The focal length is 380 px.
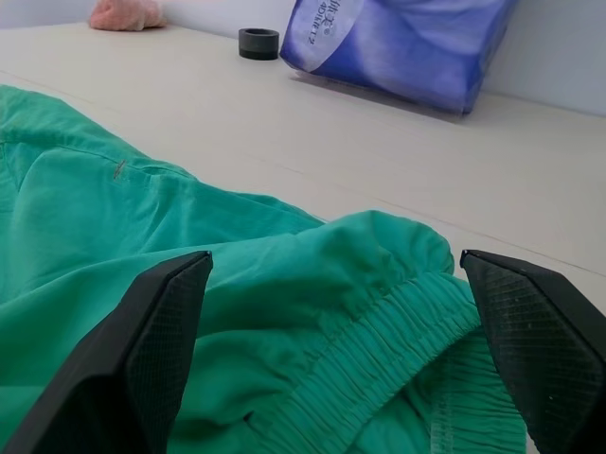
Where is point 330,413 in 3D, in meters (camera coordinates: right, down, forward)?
(0.010, 0.058, 0.115)

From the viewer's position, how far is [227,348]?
121mm

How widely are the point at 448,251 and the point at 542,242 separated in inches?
5.54

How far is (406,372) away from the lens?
0.392 feet

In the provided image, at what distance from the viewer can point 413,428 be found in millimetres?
118

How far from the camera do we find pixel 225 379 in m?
0.116

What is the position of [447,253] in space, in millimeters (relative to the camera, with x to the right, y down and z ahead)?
(61, 11, 152)

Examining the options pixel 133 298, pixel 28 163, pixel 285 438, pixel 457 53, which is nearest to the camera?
pixel 133 298

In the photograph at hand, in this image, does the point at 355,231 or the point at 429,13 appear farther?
the point at 429,13

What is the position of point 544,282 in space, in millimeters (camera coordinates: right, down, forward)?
(50, 11, 75)

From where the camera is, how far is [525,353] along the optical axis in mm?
75

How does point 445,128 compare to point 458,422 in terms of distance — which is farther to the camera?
point 445,128

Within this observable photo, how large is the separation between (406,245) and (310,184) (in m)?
0.137

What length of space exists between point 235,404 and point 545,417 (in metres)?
0.082

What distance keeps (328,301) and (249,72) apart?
0.456 m

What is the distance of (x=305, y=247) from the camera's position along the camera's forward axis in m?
0.132

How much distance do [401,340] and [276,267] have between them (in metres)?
0.049

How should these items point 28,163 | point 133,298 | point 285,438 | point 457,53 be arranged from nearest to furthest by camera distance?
point 133,298
point 285,438
point 28,163
point 457,53

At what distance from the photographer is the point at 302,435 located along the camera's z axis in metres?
0.112

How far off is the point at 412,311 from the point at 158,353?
0.088 metres

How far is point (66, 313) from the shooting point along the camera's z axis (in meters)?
0.126

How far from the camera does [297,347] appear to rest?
0.126 meters

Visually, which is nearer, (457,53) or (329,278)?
(329,278)
